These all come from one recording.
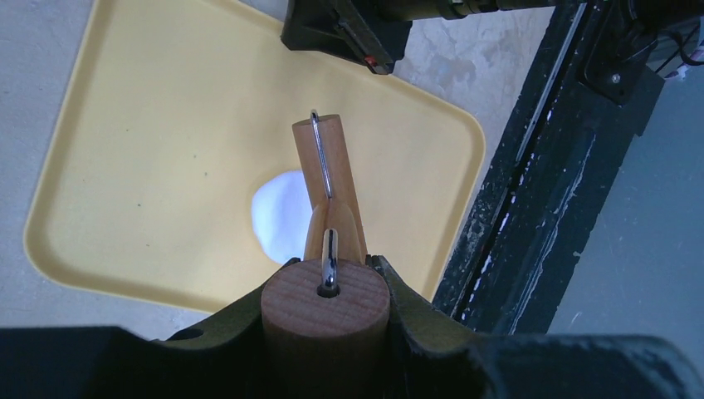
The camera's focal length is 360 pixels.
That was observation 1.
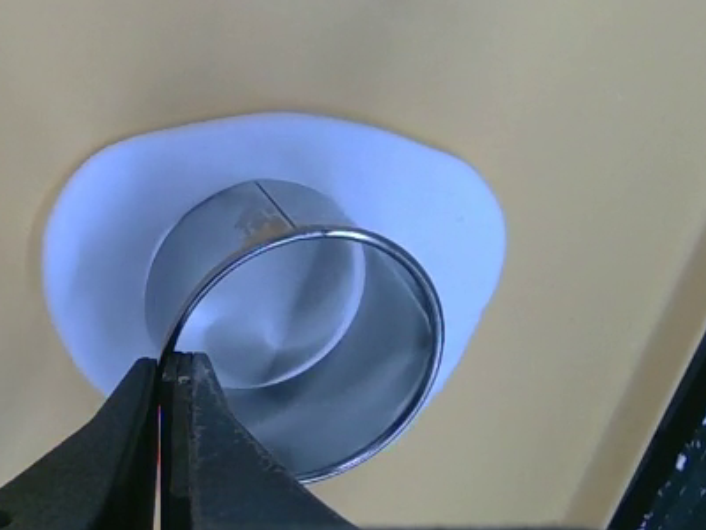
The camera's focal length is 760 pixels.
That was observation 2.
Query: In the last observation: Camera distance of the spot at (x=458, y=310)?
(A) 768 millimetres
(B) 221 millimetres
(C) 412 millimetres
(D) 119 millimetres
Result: (B)
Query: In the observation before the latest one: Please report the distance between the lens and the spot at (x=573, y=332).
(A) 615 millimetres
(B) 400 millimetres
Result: (B)
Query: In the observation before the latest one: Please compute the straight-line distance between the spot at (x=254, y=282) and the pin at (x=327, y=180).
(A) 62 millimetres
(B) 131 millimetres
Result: (B)
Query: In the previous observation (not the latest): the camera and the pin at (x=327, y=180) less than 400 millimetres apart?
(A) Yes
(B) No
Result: (A)
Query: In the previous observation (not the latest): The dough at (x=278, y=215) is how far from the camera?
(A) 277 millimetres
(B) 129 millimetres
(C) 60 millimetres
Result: (A)
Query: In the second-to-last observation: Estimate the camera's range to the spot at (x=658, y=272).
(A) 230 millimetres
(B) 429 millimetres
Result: (B)
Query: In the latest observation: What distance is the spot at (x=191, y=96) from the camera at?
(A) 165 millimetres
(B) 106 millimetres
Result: (A)
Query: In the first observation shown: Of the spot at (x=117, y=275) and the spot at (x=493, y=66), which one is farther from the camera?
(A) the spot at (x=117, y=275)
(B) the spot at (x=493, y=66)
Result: (B)
